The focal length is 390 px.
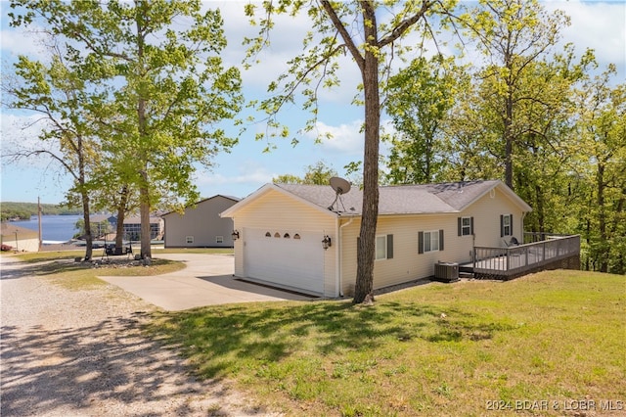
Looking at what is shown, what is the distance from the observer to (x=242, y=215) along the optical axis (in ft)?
56.0

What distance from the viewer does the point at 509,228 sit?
21844 mm

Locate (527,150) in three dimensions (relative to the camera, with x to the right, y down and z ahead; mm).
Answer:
(15821, -4289, 28391)

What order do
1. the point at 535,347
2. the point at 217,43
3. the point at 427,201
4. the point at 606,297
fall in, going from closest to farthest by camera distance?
1. the point at 535,347
2. the point at 606,297
3. the point at 427,201
4. the point at 217,43

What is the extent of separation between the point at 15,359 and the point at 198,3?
1972 centimetres

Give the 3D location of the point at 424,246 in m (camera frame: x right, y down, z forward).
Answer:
(4.81, 1.62, 16.56)

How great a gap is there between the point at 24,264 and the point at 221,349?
20.8m

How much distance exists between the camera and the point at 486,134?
29359 millimetres

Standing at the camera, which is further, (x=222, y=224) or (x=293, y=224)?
(x=222, y=224)

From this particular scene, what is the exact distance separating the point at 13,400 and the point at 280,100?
29.6 feet

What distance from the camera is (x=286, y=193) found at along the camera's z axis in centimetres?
1425

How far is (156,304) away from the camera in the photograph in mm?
10688

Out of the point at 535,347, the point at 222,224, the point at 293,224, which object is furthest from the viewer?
the point at 222,224

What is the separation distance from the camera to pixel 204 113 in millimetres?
20891

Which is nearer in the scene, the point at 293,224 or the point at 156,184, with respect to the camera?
the point at 293,224

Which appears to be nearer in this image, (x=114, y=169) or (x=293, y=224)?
(x=293, y=224)

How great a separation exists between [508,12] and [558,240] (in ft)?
44.4

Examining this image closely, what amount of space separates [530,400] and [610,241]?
2889 cm

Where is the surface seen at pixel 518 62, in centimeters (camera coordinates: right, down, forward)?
(1339, -951, 2506)

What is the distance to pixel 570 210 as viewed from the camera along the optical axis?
2991 centimetres

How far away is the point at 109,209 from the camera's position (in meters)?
26.0

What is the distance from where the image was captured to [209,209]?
3912cm

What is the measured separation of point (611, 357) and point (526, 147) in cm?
2599
